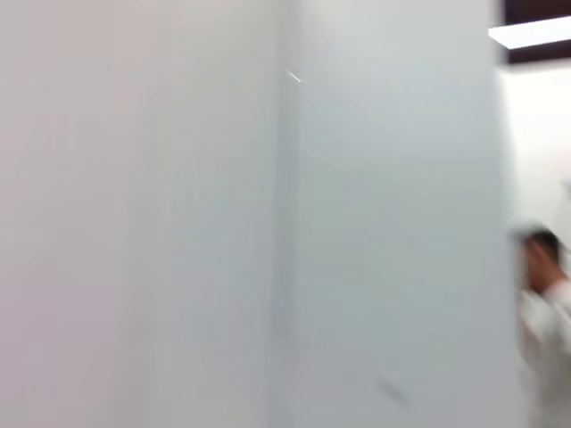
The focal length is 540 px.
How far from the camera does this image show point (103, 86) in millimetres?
592

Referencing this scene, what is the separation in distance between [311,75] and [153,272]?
54.7 cm

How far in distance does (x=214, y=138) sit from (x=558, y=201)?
7.824ft

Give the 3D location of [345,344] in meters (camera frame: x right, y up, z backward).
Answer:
(0.111, -0.217, -0.918)

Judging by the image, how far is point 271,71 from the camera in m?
0.95

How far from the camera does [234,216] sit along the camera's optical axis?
807 mm

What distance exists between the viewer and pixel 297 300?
95.4 cm

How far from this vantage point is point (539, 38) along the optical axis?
2879 millimetres

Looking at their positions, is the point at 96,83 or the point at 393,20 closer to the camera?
the point at 96,83

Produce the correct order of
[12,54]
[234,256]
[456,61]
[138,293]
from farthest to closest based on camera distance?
[456,61] → [234,256] → [138,293] → [12,54]

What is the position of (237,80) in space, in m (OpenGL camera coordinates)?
(-0.065, 0.212, -0.847)

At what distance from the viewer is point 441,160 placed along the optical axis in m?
0.92

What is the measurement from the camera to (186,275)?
0.70 metres

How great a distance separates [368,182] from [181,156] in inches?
14.75

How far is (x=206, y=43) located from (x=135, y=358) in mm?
445

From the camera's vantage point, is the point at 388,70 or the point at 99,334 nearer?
the point at 99,334

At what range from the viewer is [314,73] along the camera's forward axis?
102.3 centimetres

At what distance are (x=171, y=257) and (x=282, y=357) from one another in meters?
0.33

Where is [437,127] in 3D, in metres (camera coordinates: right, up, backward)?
(0.270, 0.152, -0.935)

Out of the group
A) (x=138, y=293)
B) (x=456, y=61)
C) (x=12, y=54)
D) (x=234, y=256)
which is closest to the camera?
(x=12, y=54)

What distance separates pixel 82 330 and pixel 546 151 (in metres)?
2.72

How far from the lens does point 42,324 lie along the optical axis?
50.2cm

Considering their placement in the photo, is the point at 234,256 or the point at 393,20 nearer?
the point at 234,256
